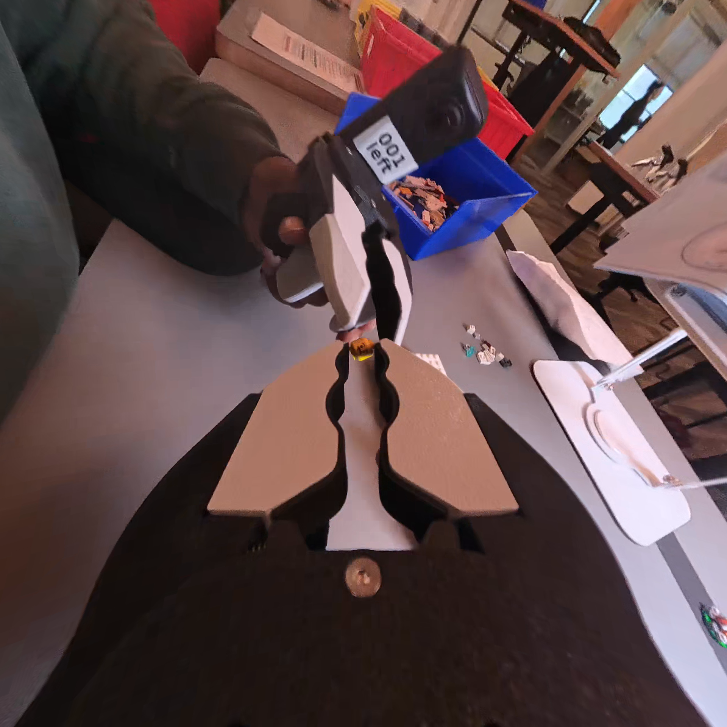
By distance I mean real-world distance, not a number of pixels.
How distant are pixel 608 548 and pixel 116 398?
0.793 ft

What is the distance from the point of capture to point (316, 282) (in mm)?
155

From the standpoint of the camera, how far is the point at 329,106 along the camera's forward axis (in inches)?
23.52

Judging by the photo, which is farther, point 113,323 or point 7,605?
point 113,323

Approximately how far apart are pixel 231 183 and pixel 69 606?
0.858 feet

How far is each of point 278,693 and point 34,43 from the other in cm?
38.1

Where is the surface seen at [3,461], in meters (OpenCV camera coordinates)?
(-0.183, 0.050, 0.155)

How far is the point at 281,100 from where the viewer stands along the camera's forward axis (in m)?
0.532

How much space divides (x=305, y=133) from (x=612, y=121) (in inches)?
258.77

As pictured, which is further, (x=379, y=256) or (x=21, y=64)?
(x=21, y=64)

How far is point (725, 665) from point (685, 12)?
6565mm

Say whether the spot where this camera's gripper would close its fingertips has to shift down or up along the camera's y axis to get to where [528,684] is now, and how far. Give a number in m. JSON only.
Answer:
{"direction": "down", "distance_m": 0.050}

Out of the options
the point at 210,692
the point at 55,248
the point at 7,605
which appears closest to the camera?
the point at 210,692

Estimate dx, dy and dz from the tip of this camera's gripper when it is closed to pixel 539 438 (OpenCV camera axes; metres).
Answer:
(0.197, 0.092, 0.198)

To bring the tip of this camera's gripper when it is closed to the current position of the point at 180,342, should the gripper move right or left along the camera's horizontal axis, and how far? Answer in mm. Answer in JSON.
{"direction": "left", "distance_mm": 136}

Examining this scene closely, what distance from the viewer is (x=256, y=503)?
6.4 centimetres

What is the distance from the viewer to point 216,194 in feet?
0.774

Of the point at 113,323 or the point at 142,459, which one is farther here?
the point at 113,323

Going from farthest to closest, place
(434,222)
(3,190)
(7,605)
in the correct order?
1. (434,222)
2. (3,190)
3. (7,605)

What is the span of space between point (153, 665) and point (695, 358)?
13.503 feet

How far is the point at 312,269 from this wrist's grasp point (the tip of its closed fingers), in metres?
0.051

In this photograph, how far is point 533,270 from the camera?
519 mm

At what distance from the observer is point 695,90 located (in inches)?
133.85

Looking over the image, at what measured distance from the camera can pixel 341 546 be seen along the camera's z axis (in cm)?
20.0

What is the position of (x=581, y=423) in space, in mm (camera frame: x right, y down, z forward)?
(275, 76, 385)

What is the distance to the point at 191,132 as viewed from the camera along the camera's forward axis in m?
0.226

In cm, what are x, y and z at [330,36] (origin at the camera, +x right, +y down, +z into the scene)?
(-8.7, -86.7, 81.0)
